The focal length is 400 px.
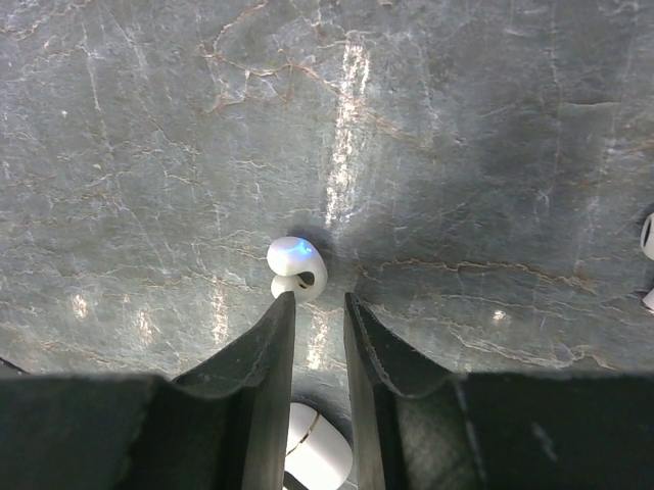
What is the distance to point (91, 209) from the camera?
19.7 cm

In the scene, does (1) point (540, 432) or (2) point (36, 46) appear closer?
(1) point (540, 432)

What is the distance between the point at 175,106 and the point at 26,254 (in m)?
0.16

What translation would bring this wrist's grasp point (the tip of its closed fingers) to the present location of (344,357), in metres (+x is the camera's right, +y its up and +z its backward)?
(0.010, -0.026, -0.018)

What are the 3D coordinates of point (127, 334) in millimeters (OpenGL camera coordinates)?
(-114, -51, -229)

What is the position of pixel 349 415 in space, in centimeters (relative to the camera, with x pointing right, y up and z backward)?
(1.1, -7.7, -18.0)

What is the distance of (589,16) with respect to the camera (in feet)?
0.30

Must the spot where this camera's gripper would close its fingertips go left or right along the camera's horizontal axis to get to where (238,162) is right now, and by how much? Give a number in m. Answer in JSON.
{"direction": "left", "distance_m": 0.030}

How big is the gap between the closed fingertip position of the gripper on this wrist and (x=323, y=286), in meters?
0.006

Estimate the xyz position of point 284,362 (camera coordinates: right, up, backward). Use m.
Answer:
(-0.011, -0.033, -0.111)

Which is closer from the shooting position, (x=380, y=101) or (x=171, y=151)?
(x=380, y=101)

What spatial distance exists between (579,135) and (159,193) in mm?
154

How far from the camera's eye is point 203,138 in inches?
5.95

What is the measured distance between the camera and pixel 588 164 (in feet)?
0.34

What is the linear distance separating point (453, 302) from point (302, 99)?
84mm

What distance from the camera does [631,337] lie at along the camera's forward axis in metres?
0.12

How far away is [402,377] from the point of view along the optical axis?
7.4 cm

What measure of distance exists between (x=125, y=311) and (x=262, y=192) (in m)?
0.13

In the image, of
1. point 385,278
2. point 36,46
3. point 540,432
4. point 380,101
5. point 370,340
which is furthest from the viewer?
point 36,46

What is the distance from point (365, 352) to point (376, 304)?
2.36 inches

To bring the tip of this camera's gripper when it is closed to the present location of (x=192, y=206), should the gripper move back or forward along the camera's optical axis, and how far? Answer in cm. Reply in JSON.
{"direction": "forward", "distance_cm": 1.9}

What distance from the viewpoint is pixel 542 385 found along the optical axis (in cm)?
3.4

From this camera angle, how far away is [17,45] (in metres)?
0.17

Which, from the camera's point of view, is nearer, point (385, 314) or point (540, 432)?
point (540, 432)

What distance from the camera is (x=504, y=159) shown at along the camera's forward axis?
0.368 ft

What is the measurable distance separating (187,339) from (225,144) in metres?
0.11

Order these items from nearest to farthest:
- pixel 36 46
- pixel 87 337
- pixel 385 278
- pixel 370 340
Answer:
pixel 370 340 → pixel 385 278 → pixel 36 46 → pixel 87 337
